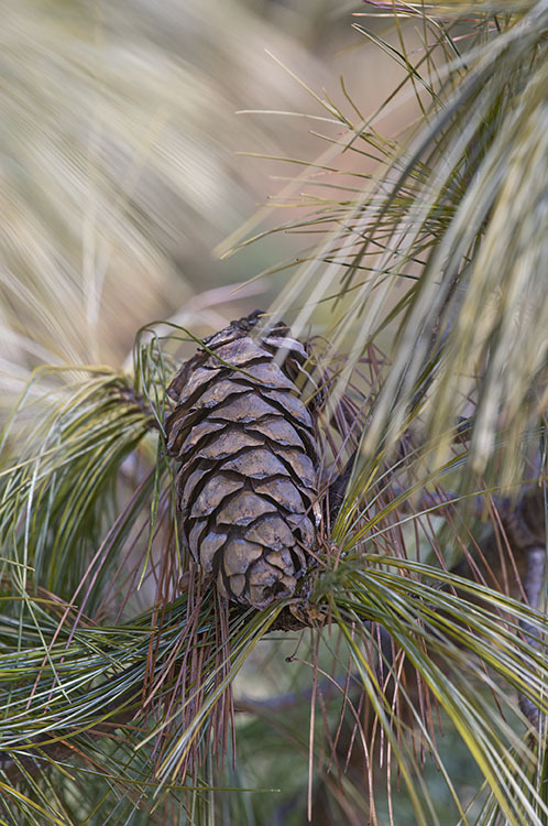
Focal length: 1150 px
the surface at column 286, row 574–the pine cone seen at column 247, row 460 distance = 2in
the surface at column 545, row 271 observed depth = 15in
camera range to the surface at column 543, row 218 = 15in
lens-to-pine cone seen at column 247, row 460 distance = 19in
distant one of the surface at column 286, row 574, the surface at column 543, row 163 = the surface at column 286, row 574
